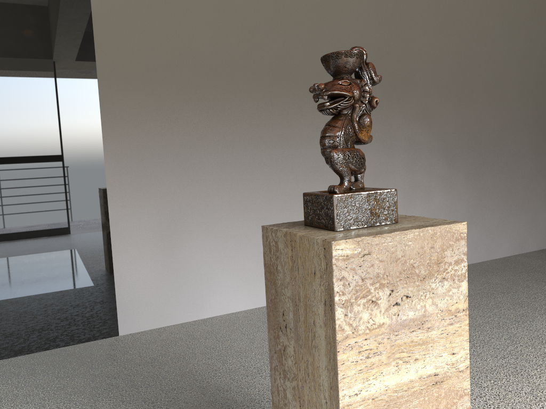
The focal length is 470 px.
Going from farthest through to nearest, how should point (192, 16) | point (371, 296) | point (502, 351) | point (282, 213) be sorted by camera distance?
point (282, 213), point (192, 16), point (502, 351), point (371, 296)

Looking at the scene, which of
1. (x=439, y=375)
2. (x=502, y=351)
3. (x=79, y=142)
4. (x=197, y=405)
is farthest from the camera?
(x=79, y=142)

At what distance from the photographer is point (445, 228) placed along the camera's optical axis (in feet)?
3.06

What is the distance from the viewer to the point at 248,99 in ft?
8.69

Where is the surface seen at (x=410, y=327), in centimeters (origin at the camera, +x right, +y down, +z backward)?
(26, 24, -91)

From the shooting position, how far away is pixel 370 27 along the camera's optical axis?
2998mm

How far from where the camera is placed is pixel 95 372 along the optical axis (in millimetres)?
1981

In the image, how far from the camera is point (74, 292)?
90.4 inches

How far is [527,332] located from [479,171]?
5.30 ft

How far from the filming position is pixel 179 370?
6.42ft

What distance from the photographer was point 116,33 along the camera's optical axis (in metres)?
2.32

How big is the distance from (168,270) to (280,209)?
2.39 ft

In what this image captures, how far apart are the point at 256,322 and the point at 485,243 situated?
2.03 meters

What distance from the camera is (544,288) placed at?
110 inches

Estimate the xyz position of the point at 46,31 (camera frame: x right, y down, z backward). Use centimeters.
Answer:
(-105, -78, -219)

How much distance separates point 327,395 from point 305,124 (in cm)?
211

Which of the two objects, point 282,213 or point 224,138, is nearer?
point 224,138

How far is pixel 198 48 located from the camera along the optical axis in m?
2.51

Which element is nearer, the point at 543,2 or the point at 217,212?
the point at 217,212

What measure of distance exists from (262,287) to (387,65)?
1632 millimetres

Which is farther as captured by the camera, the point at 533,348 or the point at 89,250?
the point at 89,250

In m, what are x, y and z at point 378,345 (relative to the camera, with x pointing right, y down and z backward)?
(0.20, 0.27, -0.87)

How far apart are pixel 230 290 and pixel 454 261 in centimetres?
185
